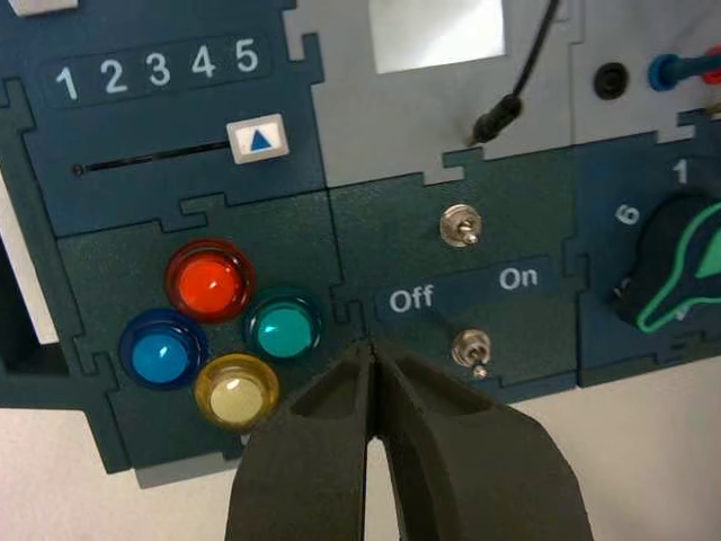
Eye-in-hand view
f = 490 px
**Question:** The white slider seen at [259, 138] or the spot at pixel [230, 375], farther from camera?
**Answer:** spot at pixel [230, 375]

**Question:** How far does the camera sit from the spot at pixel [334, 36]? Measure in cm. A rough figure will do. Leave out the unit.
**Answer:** 17

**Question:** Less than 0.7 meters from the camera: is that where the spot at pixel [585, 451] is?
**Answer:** yes

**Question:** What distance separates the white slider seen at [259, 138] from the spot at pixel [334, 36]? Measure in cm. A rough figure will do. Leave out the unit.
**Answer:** 5

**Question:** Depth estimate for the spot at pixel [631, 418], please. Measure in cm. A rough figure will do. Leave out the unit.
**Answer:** 35

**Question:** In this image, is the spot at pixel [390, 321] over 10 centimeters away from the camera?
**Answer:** yes

